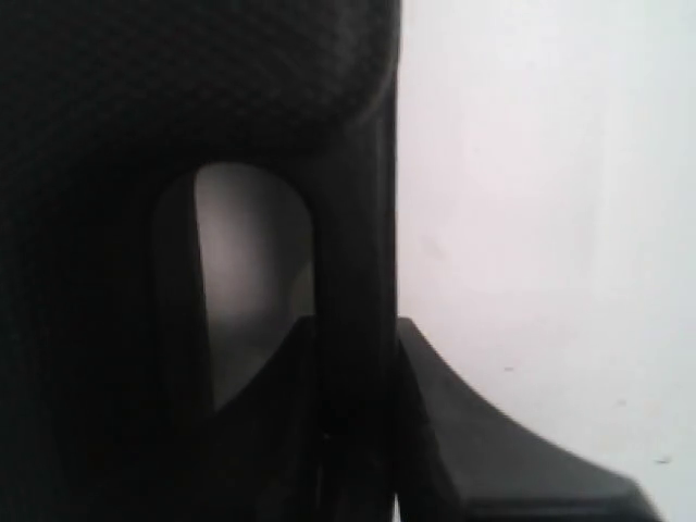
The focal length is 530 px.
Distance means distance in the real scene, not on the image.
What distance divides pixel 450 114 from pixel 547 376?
2.82 inches

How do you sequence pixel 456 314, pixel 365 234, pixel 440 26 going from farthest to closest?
pixel 456 314 → pixel 440 26 → pixel 365 234

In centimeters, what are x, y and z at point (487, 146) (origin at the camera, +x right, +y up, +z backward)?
(3.1, 2.0, -11.7)

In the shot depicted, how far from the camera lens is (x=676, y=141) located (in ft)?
0.394

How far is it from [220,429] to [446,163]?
0.240 ft

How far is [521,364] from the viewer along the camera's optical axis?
13.5 centimetres

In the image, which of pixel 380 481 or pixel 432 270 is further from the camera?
pixel 432 270

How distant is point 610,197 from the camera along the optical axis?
123 mm

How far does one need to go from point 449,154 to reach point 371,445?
2.44 inches

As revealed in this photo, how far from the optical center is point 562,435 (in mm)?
143

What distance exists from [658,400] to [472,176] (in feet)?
0.265

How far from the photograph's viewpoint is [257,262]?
0.122 meters

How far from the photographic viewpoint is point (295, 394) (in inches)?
3.27

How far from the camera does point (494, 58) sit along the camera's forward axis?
0.366 feet

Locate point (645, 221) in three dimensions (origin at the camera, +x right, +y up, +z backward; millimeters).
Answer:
(69, 4, -125)

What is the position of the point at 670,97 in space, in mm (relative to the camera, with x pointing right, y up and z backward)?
(70, 31, -117)

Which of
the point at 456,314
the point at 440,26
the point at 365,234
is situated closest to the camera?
the point at 365,234

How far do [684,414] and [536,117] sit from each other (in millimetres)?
92

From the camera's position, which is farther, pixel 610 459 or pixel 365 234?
pixel 610 459

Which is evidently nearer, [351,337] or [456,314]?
[351,337]

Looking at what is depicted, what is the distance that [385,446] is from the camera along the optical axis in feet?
0.273

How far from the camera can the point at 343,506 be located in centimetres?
9.5

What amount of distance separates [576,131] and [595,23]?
0.071ft
